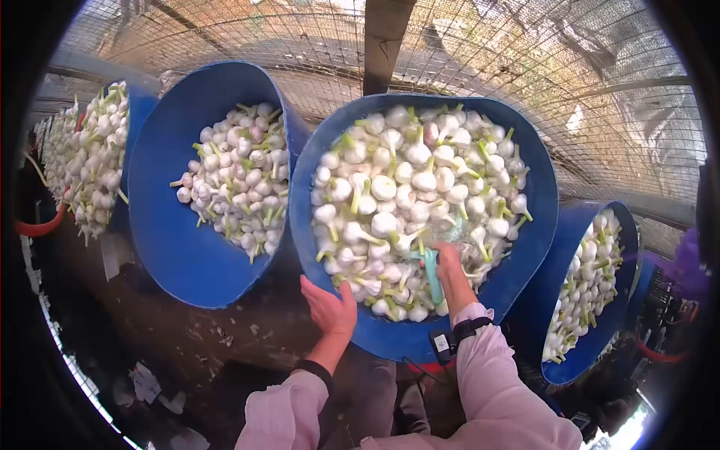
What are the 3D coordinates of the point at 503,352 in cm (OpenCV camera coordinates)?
(21.2, 20.6, 25.7)

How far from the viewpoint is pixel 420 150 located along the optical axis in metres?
0.457

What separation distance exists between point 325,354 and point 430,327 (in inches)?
13.33

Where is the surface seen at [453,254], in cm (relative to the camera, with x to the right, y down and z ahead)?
(19.4, 8.1, 47.0)

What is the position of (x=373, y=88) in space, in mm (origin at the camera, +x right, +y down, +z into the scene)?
(19, -265, 425)

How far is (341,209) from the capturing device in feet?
1.627

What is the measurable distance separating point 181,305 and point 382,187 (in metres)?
1.324

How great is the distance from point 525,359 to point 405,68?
0.861m

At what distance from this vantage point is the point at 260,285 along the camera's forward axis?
0.924 meters

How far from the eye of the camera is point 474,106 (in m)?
0.428

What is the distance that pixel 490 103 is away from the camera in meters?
0.401

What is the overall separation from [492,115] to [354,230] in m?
0.416

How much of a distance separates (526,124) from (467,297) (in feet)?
1.326

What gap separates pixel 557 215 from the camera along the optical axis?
0.393m

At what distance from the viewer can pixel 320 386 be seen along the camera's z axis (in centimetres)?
27.4

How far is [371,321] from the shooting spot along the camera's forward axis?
0.554 m

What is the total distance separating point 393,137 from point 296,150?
0.661 ft

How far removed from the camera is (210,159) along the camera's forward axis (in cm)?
58.1
